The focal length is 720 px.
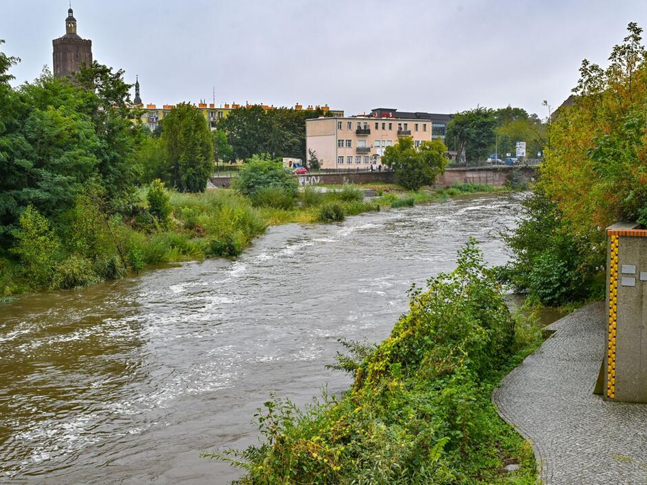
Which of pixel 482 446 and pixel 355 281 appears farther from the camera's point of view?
pixel 355 281

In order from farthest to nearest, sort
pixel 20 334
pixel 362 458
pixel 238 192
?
pixel 238 192 → pixel 20 334 → pixel 362 458

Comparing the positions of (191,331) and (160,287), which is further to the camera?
(160,287)

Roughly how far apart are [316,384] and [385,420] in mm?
5408

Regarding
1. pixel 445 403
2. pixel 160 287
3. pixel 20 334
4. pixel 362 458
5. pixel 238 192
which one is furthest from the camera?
pixel 238 192

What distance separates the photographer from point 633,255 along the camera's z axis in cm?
938

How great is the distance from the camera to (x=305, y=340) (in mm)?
16827

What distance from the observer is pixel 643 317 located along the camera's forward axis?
946cm

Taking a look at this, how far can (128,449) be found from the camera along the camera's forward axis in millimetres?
10774

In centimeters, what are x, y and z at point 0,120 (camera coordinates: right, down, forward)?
(-1055, -398, 2337)

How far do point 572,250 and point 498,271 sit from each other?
2.39 m

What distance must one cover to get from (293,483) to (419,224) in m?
38.6

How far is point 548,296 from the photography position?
1803cm

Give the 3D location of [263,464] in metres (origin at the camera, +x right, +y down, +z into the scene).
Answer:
(-0.62, 2.29, 7.40)

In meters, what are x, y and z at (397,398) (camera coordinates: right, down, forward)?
(0.89, 1.89, 8.64)

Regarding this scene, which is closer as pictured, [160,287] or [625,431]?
[625,431]

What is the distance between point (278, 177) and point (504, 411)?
4439 cm

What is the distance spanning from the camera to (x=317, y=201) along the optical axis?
5350cm

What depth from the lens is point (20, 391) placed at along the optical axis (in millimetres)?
13549

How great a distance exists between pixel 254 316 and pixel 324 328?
8.29 ft

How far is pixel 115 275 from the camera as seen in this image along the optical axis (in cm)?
2540

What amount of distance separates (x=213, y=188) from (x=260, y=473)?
49998 mm

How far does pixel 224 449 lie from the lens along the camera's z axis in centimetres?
1049
